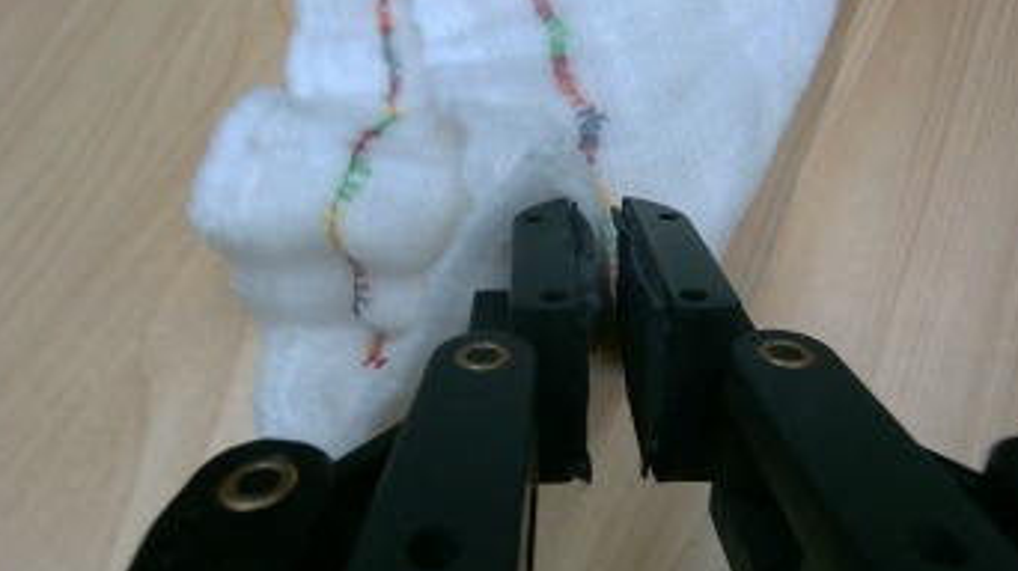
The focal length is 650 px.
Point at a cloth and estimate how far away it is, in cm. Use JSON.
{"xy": [540, 57], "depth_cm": 14.1}
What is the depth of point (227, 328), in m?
0.143
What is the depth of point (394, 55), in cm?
16.1
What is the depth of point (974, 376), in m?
0.127
